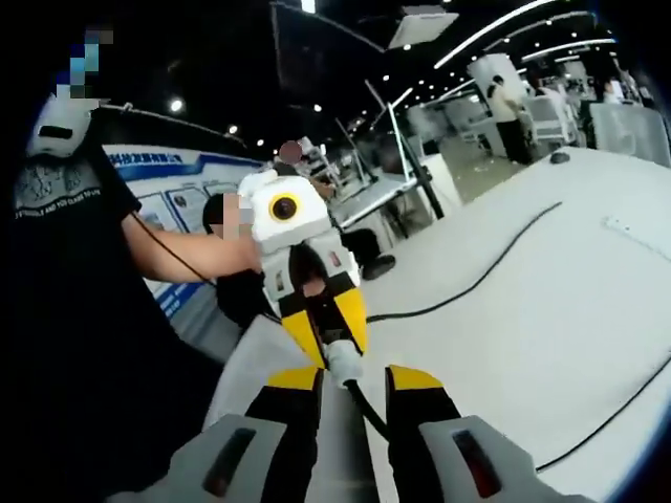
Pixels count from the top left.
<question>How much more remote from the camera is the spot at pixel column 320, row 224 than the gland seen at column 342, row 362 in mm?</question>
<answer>about 62 mm</answer>
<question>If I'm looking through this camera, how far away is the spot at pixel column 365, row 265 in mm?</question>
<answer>about 598 mm</answer>
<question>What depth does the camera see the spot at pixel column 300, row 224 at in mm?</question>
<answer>about 189 mm</answer>
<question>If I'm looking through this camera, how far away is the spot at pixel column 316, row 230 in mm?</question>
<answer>about 201 mm</answer>
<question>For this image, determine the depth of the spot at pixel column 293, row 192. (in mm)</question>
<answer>about 181 mm</answer>
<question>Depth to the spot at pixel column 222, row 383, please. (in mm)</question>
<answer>about 243 mm</answer>
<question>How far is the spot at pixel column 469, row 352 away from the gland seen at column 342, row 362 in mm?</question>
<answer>about 215 mm</answer>
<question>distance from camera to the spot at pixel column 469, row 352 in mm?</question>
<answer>about 252 mm</answer>
